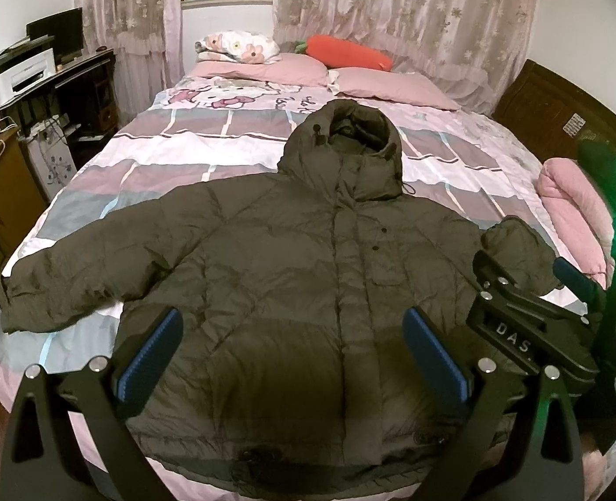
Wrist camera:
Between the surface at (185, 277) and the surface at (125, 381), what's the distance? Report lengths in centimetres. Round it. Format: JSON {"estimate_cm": 36}
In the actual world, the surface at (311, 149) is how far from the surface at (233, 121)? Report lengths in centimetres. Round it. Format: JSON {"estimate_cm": 41}
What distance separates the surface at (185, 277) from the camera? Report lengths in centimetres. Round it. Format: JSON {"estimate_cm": 40}
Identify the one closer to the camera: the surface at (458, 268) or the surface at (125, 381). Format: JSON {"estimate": "surface at (125, 381)"}
